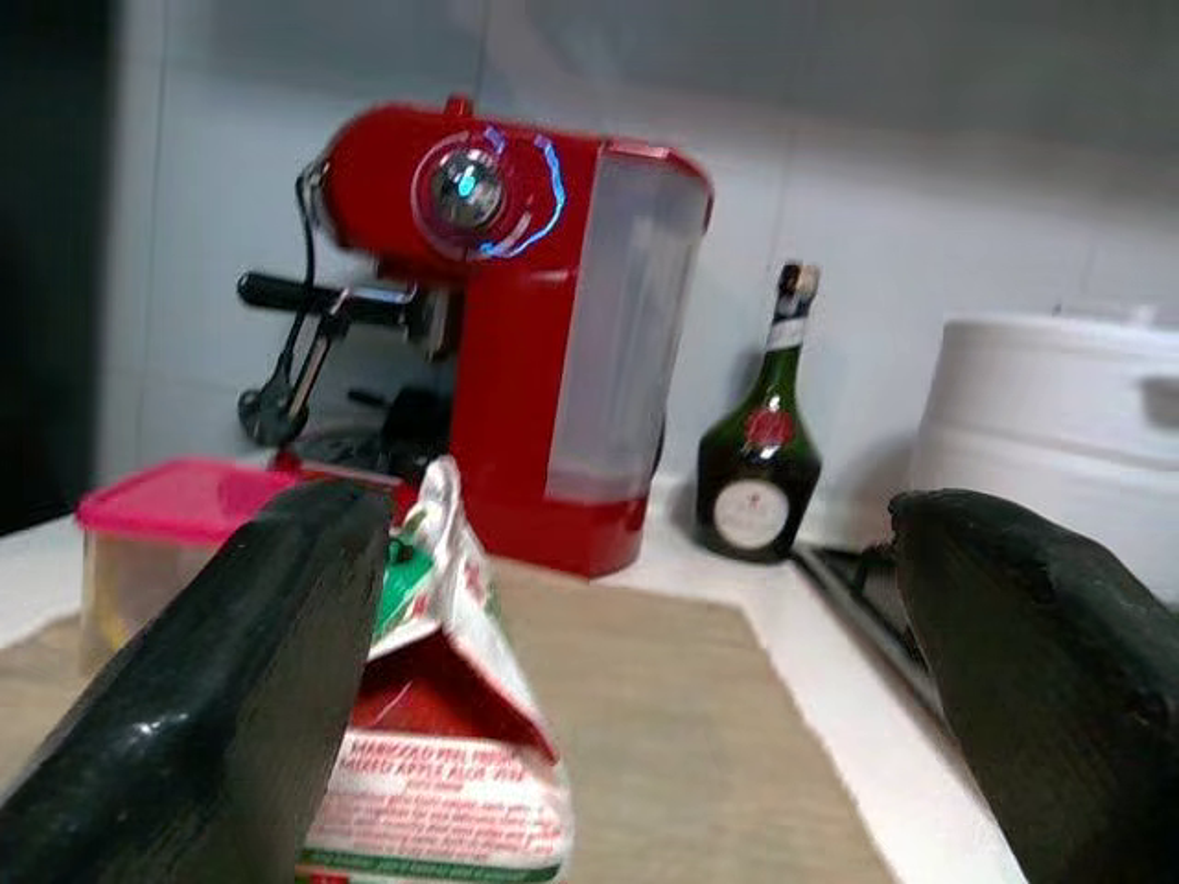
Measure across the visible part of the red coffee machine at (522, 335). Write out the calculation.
Physical span ≈ 28.3 cm
Opposite edges: (298, 282), (669, 371)
Apparent span = √((669 - 298)² + (371 - 282)²) = 382 px
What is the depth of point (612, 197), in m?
0.45
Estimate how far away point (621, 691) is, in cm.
33.8
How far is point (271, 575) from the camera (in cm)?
6.8
